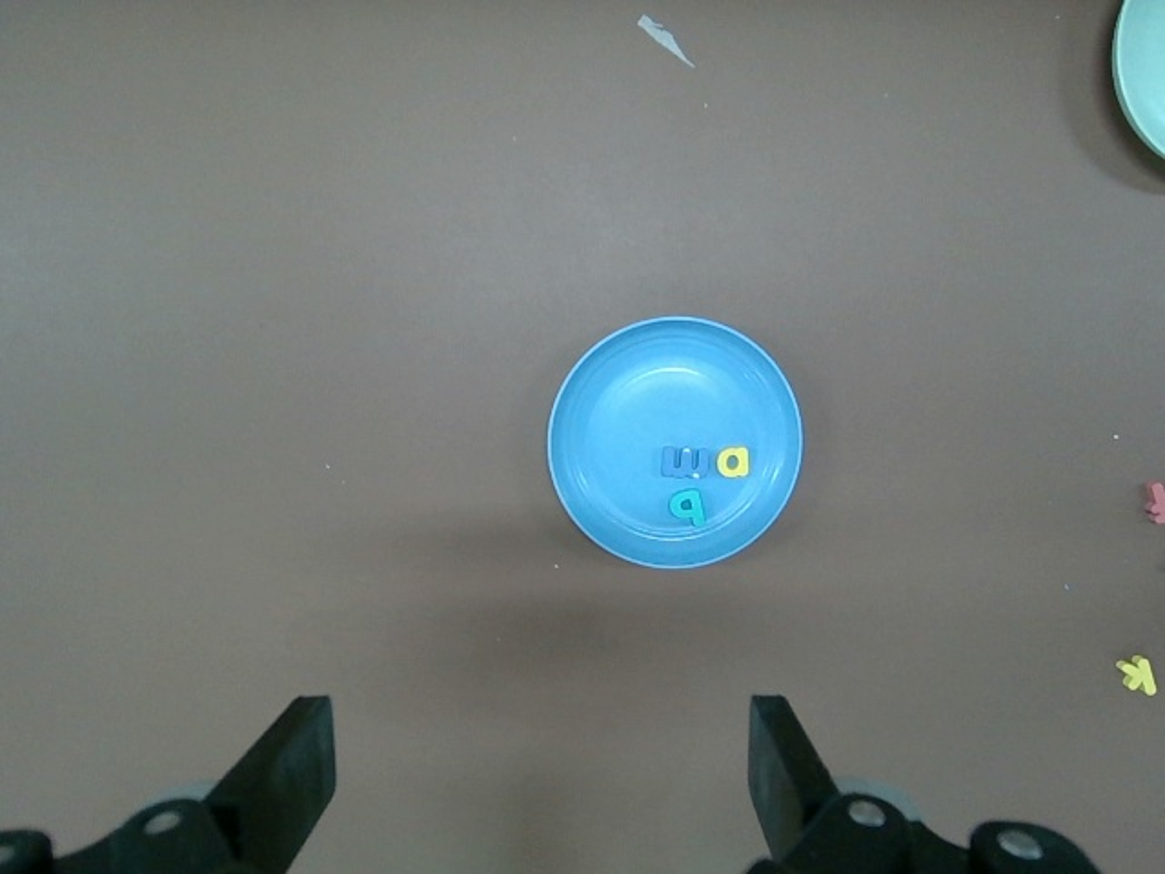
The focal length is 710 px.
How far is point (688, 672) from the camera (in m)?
0.595
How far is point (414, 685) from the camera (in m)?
0.602
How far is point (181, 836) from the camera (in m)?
0.100
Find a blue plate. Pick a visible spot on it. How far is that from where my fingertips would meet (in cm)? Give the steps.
Where the fingertips would meet: at (543, 711), depth ≈ 16.4 cm
Blue plate: at (674, 441), depth ≈ 56.8 cm
Forward = object depth - fingertip depth = 56.8 - 16.4 = 40.4 cm
Right of the fingertips ≈ 8.0 cm
Down from the fingertips ≈ -6.5 cm
Total distance = sqrt(forward^2 + right^2 + down^2) = sqrt(40.4^2 + 8.0^2 + (-6.5)^2) = 41.7 cm
